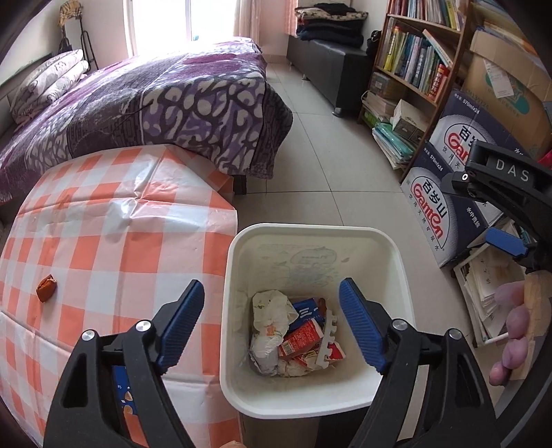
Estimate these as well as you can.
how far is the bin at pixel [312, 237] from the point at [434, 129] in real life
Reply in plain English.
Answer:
Roughly 25.4 inches.
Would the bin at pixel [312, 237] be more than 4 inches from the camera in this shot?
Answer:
yes
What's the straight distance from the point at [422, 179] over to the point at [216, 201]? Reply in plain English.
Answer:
Roughly 26.7 inches.
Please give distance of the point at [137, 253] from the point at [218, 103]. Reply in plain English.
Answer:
Approximately 12.8 inches.
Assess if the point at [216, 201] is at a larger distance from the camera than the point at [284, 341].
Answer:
no
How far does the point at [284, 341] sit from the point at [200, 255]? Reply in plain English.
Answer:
roughly 10.0 inches
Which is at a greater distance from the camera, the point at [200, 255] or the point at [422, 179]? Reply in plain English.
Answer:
The point at [422, 179] is farther.
